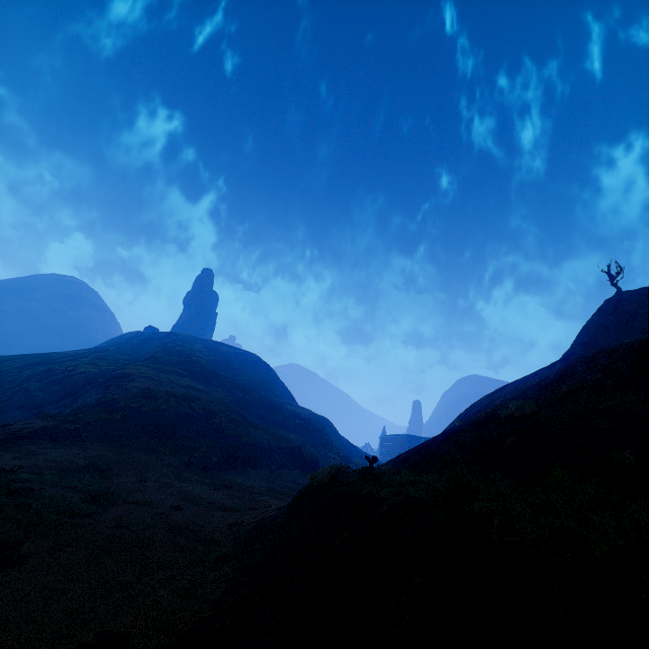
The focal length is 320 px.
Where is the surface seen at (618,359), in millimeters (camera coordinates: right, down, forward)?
(9019, 1075, 9969)

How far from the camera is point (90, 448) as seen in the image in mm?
21703

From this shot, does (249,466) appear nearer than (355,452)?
Yes

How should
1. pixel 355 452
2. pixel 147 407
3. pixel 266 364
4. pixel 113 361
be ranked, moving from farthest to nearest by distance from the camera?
pixel 266 364
pixel 355 452
pixel 113 361
pixel 147 407

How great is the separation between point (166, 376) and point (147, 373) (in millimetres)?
3594

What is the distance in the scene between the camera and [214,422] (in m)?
33.9

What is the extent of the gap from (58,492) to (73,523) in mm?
4333

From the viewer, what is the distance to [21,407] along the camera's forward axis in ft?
125

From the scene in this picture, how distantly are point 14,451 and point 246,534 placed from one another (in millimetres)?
18385

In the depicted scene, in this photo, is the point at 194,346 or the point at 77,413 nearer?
the point at 77,413

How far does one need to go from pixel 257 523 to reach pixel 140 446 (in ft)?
60.9

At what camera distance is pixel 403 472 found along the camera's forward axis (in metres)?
7.85

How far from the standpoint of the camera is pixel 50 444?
2072 centimetres

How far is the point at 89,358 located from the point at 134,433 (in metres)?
41.9

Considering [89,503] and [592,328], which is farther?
[592,328]

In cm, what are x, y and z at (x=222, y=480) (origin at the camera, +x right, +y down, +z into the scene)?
(-716, 1094, 2281)

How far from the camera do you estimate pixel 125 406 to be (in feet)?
95.1

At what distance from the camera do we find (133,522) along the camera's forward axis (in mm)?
10016

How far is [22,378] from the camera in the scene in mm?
45500

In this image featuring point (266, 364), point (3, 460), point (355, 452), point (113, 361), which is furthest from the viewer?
point (266, 364)

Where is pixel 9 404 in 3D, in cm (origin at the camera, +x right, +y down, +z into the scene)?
(-3757, 950, 3872)

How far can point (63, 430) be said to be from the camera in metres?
22.5

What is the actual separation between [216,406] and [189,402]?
522 centimetres
